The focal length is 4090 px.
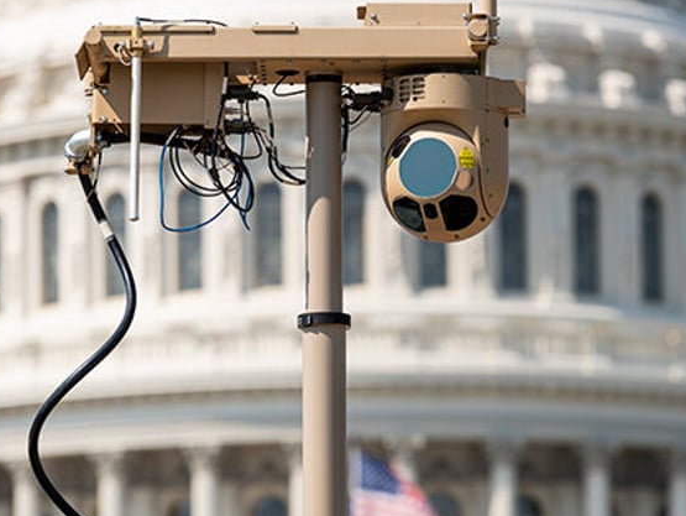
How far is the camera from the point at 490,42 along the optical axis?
20.5 m

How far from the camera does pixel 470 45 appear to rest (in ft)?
67.7

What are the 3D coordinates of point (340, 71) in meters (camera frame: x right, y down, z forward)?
(-0.01, -0.95, 20.84)

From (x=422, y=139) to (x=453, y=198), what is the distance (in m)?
0.36

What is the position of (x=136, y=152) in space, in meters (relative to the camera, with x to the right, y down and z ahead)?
(-1.04, -0.53, 20.55)

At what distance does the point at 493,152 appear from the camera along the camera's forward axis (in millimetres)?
20698

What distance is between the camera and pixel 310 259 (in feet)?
68.5

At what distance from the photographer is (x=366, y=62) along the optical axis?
20679mm

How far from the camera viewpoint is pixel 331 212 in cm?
2081

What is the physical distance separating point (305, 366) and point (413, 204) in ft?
3.27

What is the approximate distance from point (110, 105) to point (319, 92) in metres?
1.07

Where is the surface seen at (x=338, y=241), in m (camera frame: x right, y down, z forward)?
(-0.03, -0.08, 20.91)

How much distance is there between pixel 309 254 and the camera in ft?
68.5

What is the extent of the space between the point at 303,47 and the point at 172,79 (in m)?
0.77

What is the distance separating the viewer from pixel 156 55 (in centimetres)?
2062

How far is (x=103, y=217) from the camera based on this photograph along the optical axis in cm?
2119

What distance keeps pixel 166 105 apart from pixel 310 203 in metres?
0.90

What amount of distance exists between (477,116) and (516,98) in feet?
1.00
